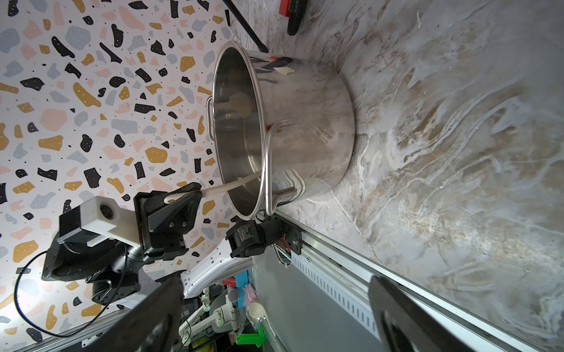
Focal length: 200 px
Does the direction the gripper faces take it within 1.8cm of the large shiny steel pot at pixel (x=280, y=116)?
No.

Teleop check — nudging the hand 30cm forward, would it still be short of the large shiny steel pot?
No.

